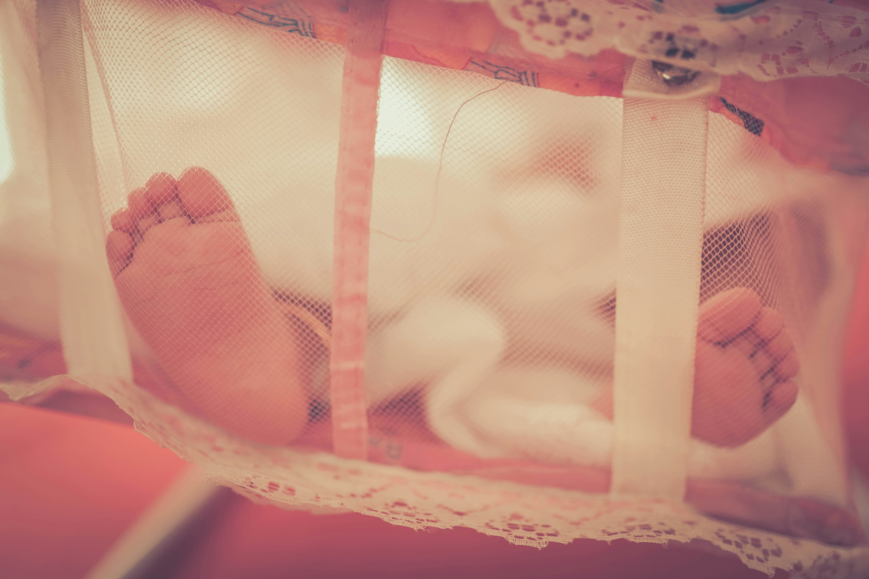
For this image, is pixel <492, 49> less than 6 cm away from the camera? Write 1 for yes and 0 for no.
0
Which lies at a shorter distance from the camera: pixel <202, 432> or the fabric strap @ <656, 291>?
The fabric strap @ <656, 291>.
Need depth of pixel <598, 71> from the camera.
13.1 cm.
